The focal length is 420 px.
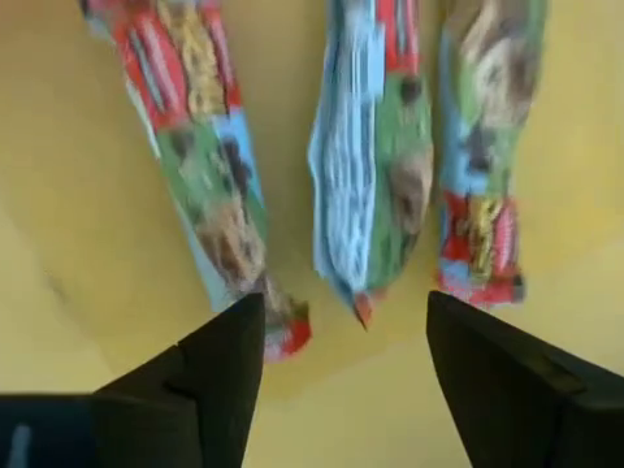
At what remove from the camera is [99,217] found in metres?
0.143

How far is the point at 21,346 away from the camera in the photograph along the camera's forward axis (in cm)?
14.8

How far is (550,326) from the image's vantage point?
0.209m

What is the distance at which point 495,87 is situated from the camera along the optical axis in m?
0.142

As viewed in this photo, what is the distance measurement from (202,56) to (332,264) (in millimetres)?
74

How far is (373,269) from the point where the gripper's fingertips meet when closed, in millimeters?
35

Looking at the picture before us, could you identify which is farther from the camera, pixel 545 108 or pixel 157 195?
pixel 545 108

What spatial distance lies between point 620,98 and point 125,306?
8.87 inches

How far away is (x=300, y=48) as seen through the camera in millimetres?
142

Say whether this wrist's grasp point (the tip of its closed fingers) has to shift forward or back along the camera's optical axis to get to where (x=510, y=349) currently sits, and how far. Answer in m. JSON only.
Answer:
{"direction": "back", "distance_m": 0.035}

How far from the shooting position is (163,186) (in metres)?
0.145

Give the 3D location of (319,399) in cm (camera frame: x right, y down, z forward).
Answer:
(0.3, 7.0, 18.0)

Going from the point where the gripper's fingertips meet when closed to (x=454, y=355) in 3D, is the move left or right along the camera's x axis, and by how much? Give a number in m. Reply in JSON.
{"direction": "right", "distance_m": 0.022}

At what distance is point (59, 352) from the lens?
152 millimetres

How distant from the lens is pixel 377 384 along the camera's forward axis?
0.606 feet

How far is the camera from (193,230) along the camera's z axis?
0.411 ft

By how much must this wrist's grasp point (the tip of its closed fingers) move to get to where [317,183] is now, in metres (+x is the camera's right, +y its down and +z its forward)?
(-0.007, -0.036, 0.029)

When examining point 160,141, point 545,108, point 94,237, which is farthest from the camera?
point 545,108

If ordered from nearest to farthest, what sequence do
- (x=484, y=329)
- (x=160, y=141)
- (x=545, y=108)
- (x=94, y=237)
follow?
1. (x=484, y=329)
2. (x=160, y=141)
3. (x=94, y=237)
4. (x=545, y=108)

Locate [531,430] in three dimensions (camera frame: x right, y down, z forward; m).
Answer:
(0.034, 0.031, 0.066)

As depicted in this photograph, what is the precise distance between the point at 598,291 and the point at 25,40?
261 mm

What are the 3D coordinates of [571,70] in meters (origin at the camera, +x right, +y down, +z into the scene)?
(0.108, -0.068, 0.178)

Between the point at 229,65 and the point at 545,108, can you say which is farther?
the point at 545,108

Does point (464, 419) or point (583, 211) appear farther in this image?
point (583, 211)

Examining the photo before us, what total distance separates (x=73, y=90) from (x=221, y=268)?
0.073 metres

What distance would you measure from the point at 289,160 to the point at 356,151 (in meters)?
0.031

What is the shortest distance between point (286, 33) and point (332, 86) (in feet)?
0.095
